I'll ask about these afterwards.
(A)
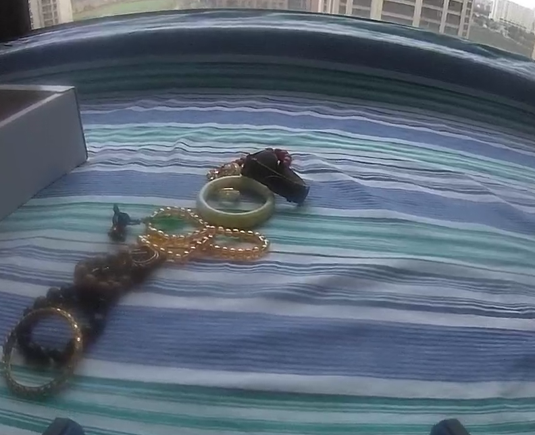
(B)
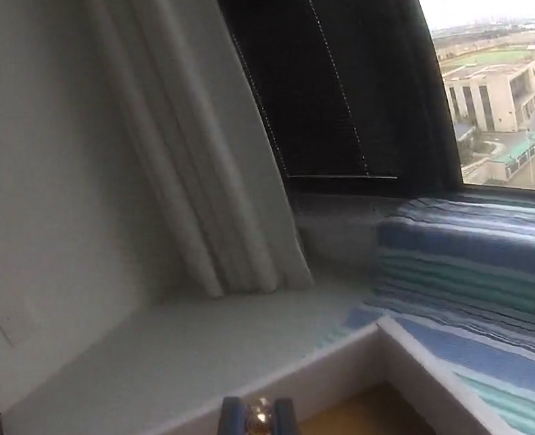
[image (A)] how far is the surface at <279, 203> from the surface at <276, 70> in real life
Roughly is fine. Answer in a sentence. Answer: The distance is about 37 cm.
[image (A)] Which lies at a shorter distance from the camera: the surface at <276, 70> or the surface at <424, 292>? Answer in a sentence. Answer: The surface at <424, 292> is the nearer one.
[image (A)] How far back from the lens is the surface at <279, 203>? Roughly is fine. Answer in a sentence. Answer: The depth is 40 cm.
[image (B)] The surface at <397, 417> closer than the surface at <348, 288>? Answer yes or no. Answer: yes
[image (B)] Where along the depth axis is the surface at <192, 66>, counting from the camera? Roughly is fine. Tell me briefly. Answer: 72 cm.
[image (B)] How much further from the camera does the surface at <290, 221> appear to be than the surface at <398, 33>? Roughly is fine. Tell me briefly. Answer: 13 cm more distance.
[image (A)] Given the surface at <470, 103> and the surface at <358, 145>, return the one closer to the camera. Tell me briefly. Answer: The surface at <358, 145>, it seems.
